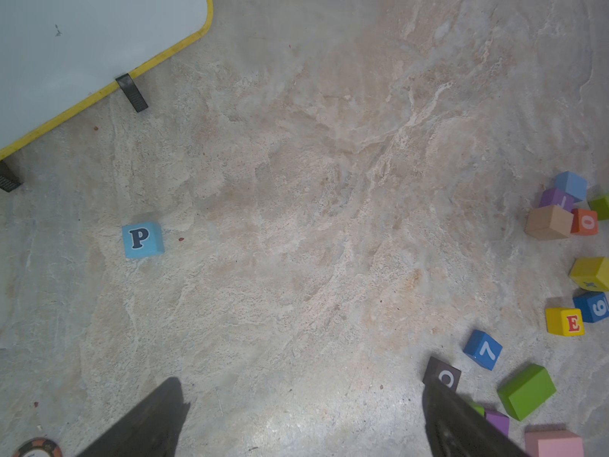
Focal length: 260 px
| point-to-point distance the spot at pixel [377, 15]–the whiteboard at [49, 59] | 34.5 cm |
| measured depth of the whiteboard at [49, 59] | 21.9 cm |
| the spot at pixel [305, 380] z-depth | 25.9 cm |
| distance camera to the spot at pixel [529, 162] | 34.1 cm |
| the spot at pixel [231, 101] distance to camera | 28.7 cm |
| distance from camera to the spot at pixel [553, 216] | 30.1 cm |
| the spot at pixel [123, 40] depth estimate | 24.3 cm |
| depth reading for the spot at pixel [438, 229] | 30.6 cm |
